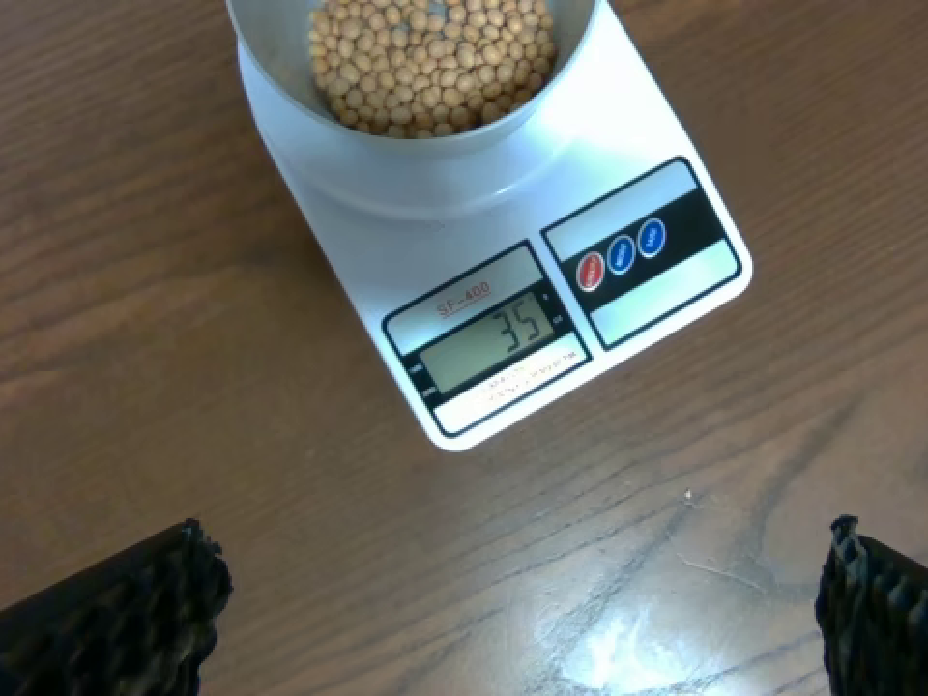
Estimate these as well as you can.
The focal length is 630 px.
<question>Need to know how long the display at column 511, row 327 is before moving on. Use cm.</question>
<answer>5.1 cm end to end.</answer>
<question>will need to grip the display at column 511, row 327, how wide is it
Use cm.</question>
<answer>Probably around 1.8 cm.</answer>
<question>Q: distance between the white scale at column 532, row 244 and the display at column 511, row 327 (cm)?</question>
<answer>My estimate is 3.4 cm.</answer>
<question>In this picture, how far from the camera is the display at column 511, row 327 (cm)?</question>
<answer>Roughly 25.2 cm from the viewpoint.</answer>
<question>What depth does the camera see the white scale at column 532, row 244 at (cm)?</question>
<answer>I'd estimate 25.1 cm.</answer>
